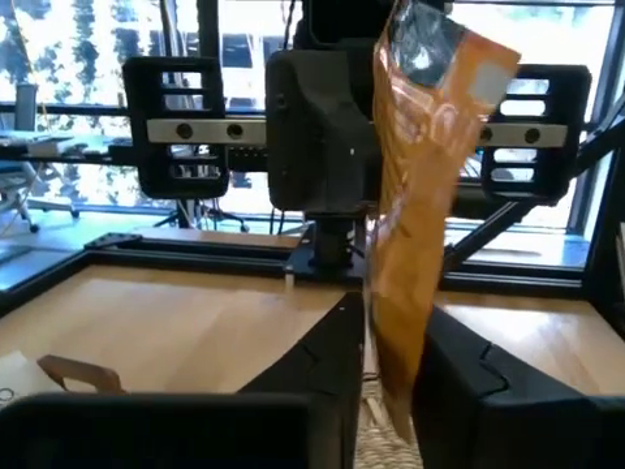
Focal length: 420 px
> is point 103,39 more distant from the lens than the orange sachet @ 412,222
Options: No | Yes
Yes
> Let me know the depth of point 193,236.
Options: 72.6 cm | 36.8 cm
72.6 cm
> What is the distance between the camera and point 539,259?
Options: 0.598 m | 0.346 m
0.598 m
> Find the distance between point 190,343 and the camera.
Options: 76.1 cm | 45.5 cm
45.5 cm
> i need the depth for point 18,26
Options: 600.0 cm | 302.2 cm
302.2 cm
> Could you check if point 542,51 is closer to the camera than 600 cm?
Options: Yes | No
Yes
